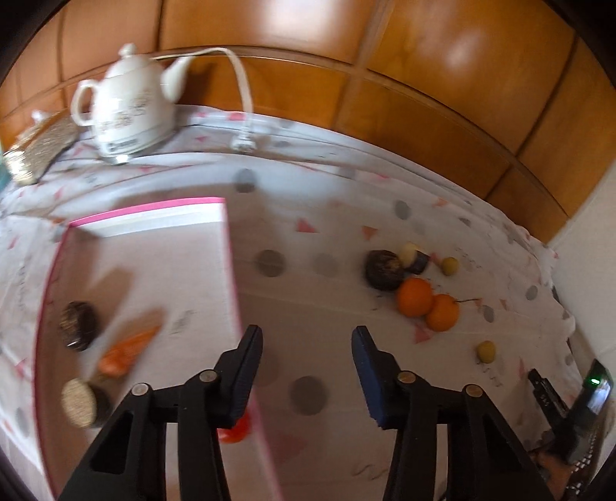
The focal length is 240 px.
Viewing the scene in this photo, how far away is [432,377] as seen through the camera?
0.615 feet

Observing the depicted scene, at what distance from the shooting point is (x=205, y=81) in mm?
296

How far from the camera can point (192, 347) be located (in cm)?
15.3

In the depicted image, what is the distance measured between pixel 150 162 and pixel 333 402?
35.6cm

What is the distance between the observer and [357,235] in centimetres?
26.9

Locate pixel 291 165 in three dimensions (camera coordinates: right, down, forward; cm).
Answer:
(-1.8, -12.5, 27.2)

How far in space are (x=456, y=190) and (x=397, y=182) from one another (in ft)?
0.688

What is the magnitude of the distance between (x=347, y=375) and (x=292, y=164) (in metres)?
0.241

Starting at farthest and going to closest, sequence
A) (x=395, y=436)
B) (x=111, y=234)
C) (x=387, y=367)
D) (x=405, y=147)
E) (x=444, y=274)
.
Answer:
(x=405, y=147), (x=444, y=274), (x=111, y=234), (x=395, y=436), (x=387, y=367)

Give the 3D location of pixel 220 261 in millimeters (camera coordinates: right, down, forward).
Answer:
(-76, -6, 200)

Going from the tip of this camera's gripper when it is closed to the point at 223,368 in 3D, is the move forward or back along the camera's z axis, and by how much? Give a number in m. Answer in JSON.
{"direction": "back", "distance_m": 0.051}

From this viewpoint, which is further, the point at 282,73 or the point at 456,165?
the point at 456,165

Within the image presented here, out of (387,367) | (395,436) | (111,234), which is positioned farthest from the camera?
(111,234)

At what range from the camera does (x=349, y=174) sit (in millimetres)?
296

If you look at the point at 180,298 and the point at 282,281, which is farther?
the point at 282,281

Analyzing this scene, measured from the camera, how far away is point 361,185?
30.1cm

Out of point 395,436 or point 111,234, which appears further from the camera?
point 111,234

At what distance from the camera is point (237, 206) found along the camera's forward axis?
244 millimetres

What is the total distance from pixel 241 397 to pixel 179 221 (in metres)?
0.191

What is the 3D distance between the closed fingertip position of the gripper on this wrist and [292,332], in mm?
56

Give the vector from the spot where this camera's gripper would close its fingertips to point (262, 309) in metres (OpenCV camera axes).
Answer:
(-0.035, -0.001, 0.057)

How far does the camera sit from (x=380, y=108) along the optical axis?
0.325 m

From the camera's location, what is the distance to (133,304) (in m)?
0.157

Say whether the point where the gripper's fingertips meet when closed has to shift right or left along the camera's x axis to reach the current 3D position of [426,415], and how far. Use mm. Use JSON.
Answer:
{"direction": "right", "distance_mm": 37}

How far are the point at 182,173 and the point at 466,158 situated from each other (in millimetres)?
496

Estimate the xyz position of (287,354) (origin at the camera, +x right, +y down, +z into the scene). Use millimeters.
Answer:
(-14, 66, 172)

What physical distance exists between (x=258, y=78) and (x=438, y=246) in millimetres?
397
